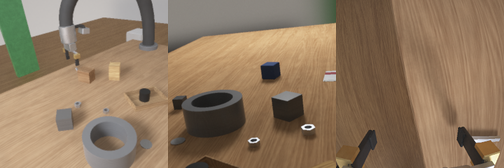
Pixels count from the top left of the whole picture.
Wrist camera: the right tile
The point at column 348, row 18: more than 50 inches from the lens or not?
no
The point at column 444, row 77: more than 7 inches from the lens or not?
no
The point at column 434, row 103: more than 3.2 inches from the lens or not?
yes
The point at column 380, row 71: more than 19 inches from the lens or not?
yes
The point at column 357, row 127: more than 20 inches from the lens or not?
yes
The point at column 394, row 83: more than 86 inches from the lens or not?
no
